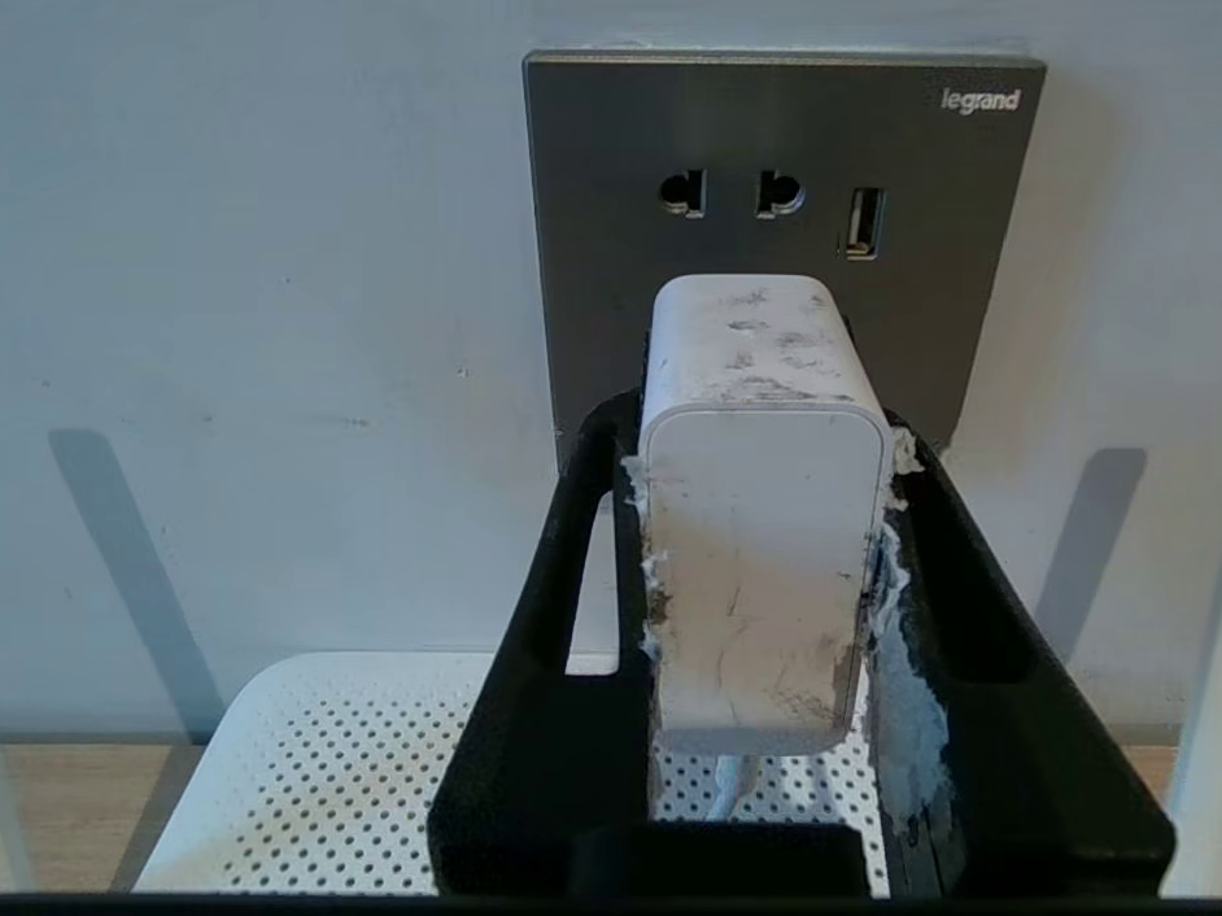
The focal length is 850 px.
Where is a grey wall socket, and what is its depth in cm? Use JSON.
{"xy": [907, 126], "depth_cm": 15.1}
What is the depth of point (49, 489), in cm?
20.2
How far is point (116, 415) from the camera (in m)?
0.190
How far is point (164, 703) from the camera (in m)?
0.246
